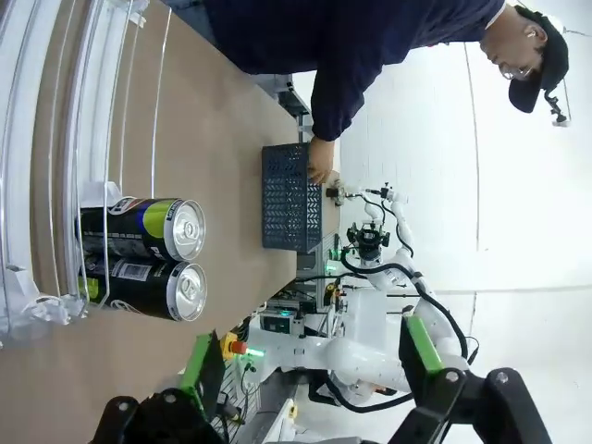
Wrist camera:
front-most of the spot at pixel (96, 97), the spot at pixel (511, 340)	the spot at pixel (96, 97)
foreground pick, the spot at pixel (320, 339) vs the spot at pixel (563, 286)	the spot at pixel (320, 339)
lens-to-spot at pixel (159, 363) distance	458 millimeters
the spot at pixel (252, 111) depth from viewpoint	792 millimeters
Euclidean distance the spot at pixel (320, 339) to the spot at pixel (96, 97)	927 millimeters
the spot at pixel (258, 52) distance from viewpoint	682 millimeters
